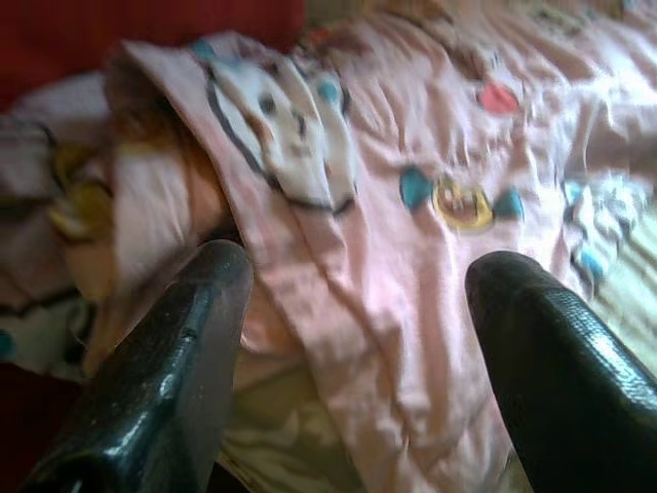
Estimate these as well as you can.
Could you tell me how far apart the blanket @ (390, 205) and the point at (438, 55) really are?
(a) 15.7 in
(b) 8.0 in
(a) 15.7 in
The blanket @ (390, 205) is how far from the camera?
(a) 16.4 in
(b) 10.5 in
(a) 16.4 in
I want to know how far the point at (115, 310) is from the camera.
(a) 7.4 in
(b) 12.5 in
(b) 12.5 in
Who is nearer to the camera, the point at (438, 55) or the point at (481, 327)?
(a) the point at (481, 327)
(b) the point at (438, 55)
(a) the point at (481, 327)
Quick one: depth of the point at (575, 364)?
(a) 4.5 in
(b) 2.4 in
(b) 2.4 in
